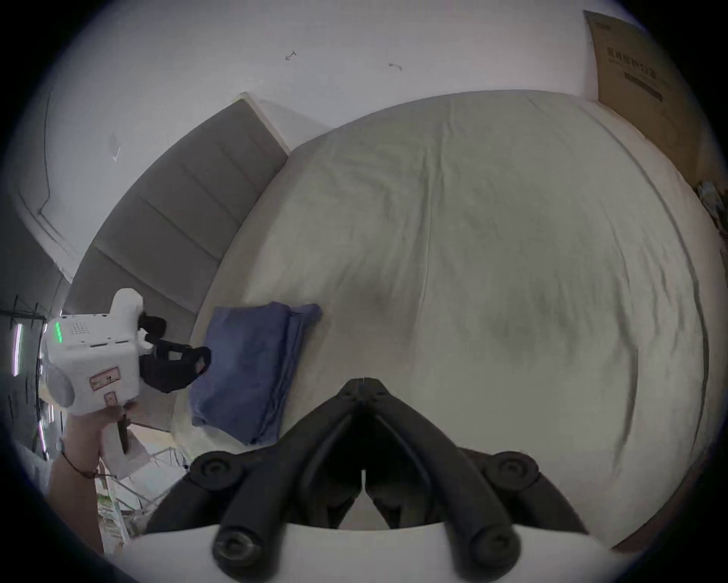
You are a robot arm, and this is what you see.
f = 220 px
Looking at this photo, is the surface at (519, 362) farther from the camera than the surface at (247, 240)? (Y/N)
N
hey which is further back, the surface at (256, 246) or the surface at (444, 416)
the surface at (256, 246)
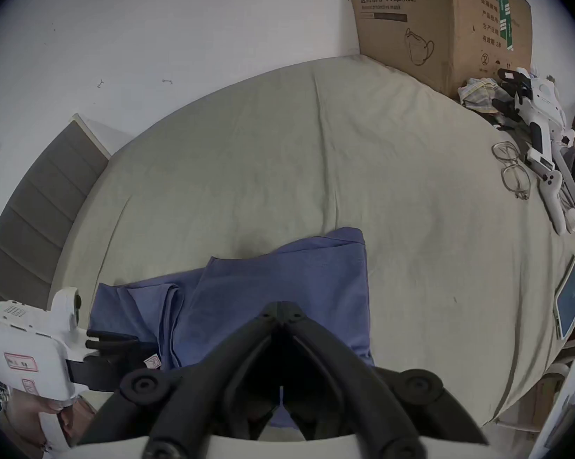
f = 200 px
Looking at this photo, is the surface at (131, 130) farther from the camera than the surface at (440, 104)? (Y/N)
Y
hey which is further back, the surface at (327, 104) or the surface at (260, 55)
the surface at (260, 55)
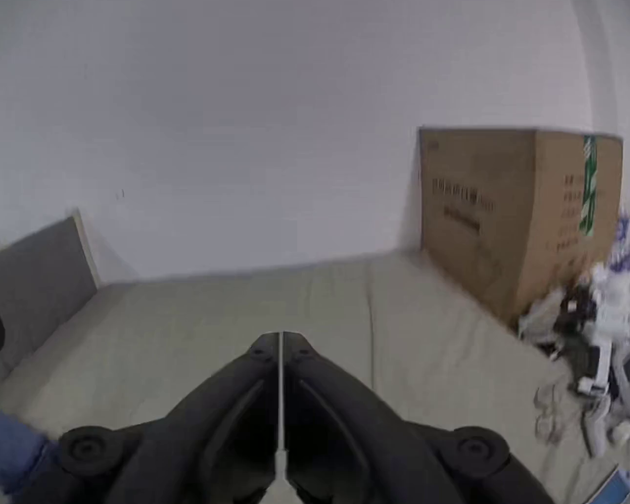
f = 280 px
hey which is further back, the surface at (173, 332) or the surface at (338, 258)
the surface at (338, 258)
